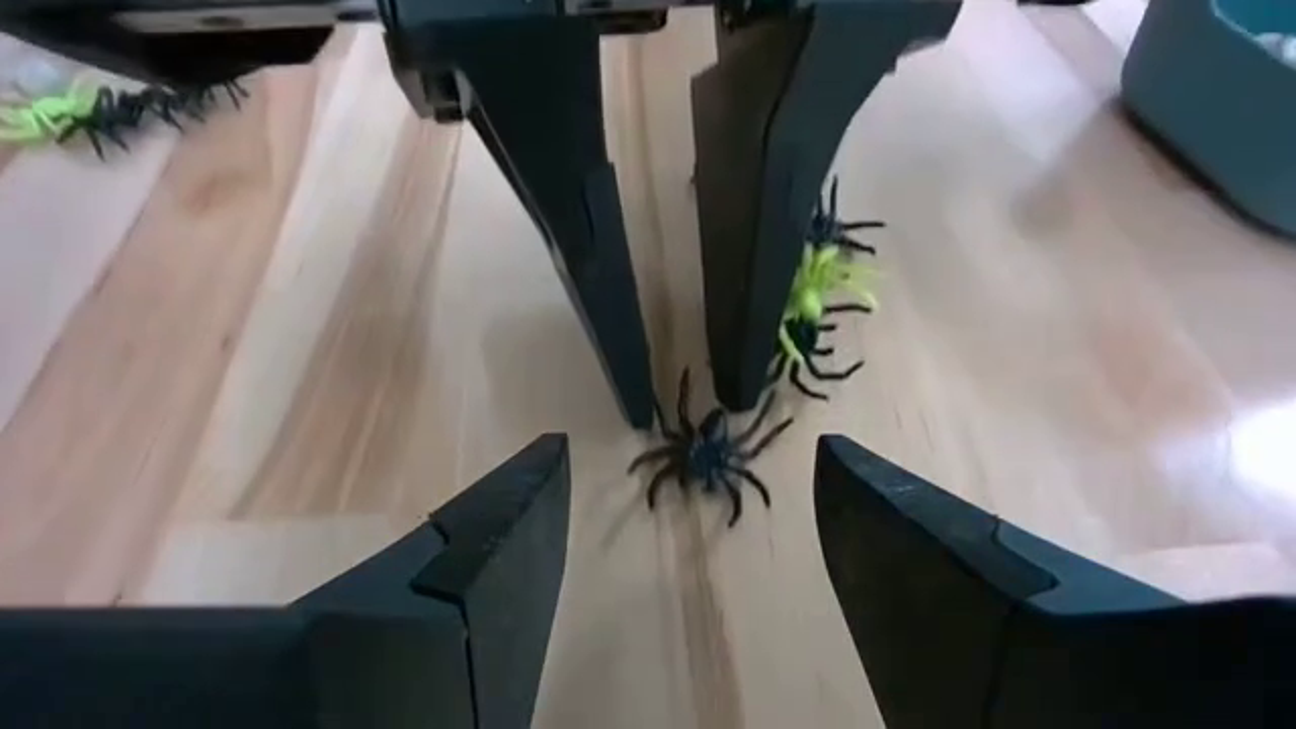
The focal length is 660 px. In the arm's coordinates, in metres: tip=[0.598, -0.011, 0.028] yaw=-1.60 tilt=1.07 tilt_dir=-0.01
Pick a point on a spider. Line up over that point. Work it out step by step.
Spider: pixel (705, 456)
Spot straight below the gripper: (702, 522)
Gap right in the picture ≈ 0.001 m
Gap up in the picture ≈ 0.014 m
Picture right, in the arm's axes = (cos(yaw), sin(yaw)) = (cos(-1.60), sin(-1.60)) = (-0.029, -1.000)
Picture up, in the arm's axes = (-sin(yaw), cos(yaw)) = (1.000, -0.029)
Move = gap right × picture right + gap up × picture up = 0.001 × (-0.029, -1.000) + 0.014 × (1.000, -0.029) = (0.014, -0.001) m
Goal = tip + move = (0.598, -0.011) + (0.014, -0.001) = (0.612, -0.012) m
Distance to move = √(0.014² + (-0.001)²) = 0.014 m
Lined up before the move (within 0.02 m)? 0.014 < 0.02, so yes
